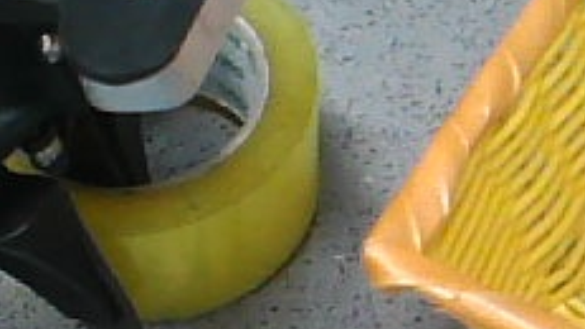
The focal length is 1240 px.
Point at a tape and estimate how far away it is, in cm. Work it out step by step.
Position in the image: (196, 239)
Endpoints: (125, 284), (318, 73)
Size in pixels = sqrt((318 - 125)^2 + (284 - 73)^2) = 286 px
Physical size: about 8.3 cm
Depth = focal length * physical size / size in pixels = 1240 * 8.3 / 286 = 36.0 cm
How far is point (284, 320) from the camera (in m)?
0.378
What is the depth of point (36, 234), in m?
0.313
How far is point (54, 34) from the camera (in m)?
0.253
